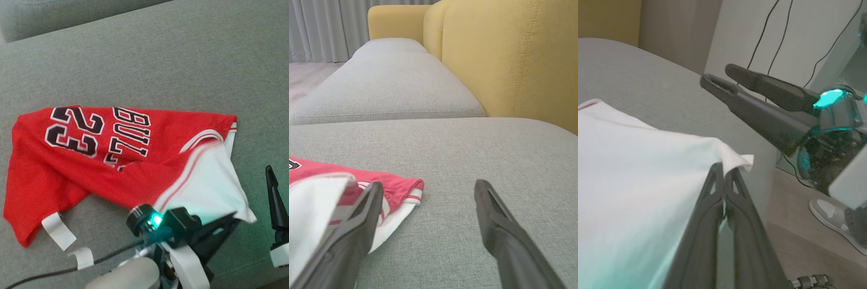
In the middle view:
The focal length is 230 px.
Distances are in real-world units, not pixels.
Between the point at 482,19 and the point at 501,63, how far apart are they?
0.785 ft

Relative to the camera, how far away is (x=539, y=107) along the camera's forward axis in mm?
615

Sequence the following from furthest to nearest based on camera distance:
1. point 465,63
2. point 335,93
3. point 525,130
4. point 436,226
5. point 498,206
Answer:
point 465,63 → point 335,93 → point 525,130 → point 436,226 → point 498,206

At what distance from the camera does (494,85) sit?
2.250 ft

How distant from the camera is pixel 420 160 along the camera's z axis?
310mm

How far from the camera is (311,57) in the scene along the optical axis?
135.42 inches

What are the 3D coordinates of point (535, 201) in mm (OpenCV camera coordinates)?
(112, 63, 251)

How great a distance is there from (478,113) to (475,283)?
0.552 metres

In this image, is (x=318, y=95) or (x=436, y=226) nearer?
(x=436, y=226)

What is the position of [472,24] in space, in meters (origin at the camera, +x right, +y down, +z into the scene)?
(0.143, -0.443, 0.901)

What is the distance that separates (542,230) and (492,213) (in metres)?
0.165

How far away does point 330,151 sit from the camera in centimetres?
31.9

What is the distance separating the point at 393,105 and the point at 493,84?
0.969 ft

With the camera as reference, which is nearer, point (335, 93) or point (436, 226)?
point (436, 226)

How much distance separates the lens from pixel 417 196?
0.235m

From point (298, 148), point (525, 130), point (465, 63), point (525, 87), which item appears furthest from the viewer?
point (465, 63)

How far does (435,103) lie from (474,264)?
1.705 feet

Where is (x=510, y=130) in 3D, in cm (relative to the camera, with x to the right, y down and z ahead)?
(13.9, -2.4, 42.8)

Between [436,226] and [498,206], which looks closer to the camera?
[498,206]

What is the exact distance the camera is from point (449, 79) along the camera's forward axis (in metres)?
0.870

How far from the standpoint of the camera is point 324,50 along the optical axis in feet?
11.224

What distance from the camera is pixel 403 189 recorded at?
0.763 ft
